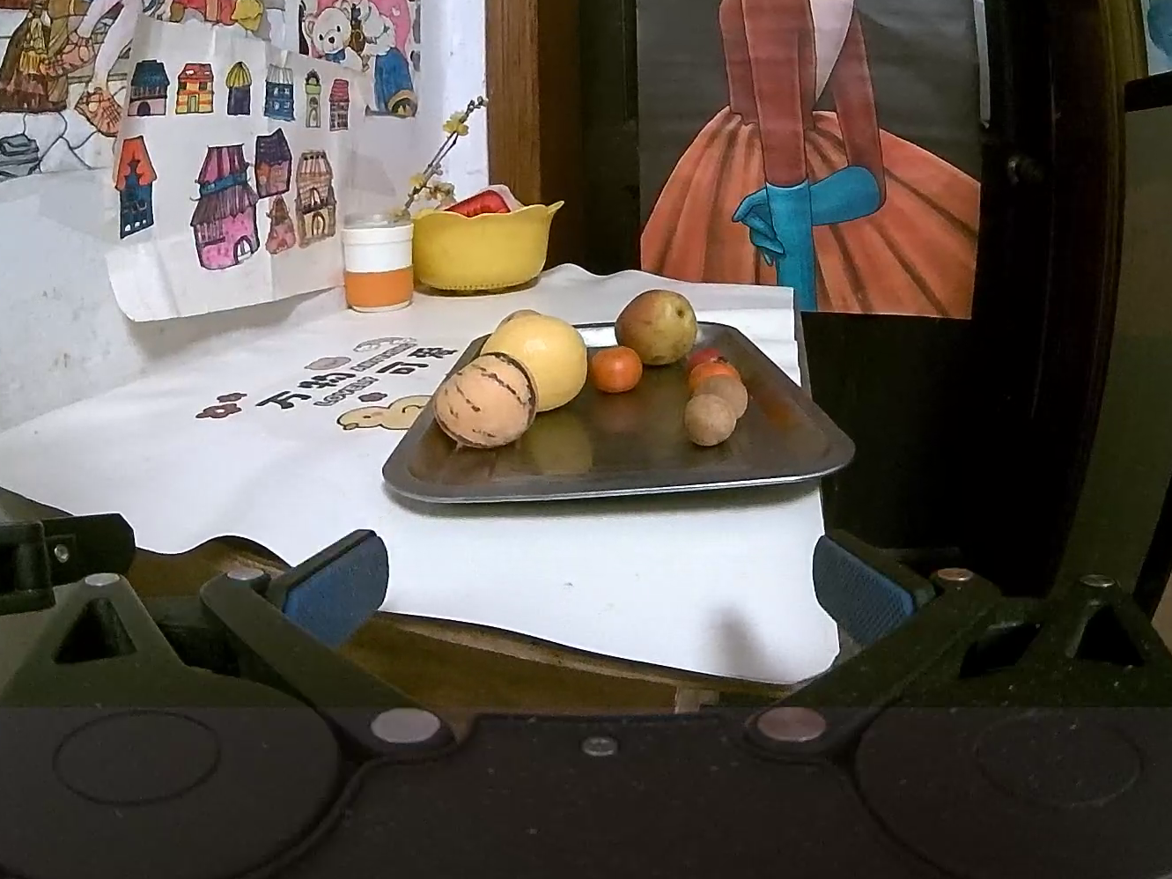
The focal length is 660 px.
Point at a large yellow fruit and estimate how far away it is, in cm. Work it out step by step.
Location: (546, 344)
Edges: (509, 320), (578, 392)
Apparent size = sqrt((578 - 509)^2 + (392 - 320)^2) = 100 px
Real size ≈ 5.7 cm
Depth = focal length * real size / apparent size = 660 * 5.7 / 100 = 37.6 cm
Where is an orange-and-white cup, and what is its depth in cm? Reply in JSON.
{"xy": [374, 245], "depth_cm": 68.9}
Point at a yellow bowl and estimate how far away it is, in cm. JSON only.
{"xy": [497, 248], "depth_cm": 75.9}
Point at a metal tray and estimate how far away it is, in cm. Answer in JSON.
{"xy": [609, 444], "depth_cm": 33.8}
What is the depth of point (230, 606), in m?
0.07
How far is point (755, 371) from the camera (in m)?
0.41
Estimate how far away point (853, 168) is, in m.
1.02
